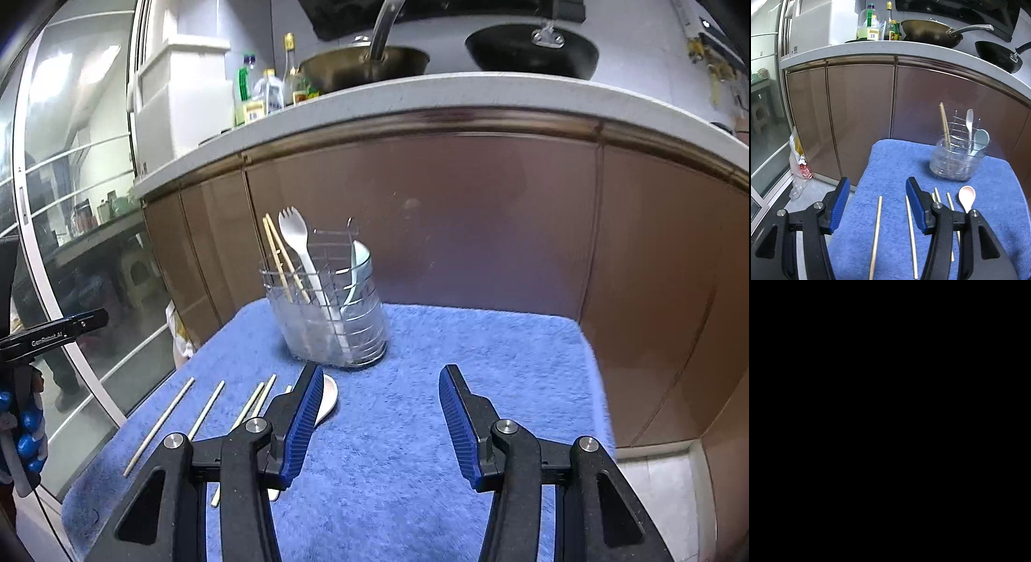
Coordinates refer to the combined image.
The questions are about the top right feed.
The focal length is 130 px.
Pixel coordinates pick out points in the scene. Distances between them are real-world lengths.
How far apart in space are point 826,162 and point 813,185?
0.869ft

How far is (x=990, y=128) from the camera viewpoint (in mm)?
385

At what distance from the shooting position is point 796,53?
1.198 ft

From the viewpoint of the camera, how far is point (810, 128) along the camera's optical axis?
0.56m

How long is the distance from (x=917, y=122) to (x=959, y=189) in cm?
25.5

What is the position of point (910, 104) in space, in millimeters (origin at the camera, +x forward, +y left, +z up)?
(416, -64, 116)

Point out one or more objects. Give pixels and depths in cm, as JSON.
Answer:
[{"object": "pale blue spoon", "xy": [979, 140], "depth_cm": 29.5}, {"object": "blue towel", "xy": [893, 159], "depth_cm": 39.4}, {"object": "pink spoon", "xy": [967, 196], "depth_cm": 27.2}]

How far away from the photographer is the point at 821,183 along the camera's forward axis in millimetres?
787

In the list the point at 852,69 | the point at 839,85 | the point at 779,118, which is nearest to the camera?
the point at 852,69

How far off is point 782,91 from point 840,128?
0.55m

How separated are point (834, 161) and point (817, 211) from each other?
25.01 inches

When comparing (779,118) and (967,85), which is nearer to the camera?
(967,85)

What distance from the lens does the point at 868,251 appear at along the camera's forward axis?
17.2 cm

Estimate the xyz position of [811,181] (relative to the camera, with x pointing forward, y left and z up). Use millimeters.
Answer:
(783, 555, -291)

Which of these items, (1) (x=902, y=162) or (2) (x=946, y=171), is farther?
(1) (x=902, y=162)

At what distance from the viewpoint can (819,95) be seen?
1.500 ft

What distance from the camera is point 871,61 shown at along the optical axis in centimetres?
36.2

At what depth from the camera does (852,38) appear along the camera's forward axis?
0.45 meters
